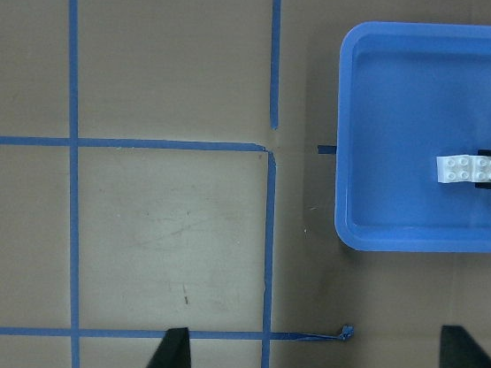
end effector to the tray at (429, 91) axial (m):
0.364
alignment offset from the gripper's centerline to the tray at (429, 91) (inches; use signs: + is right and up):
6.4, 5.2
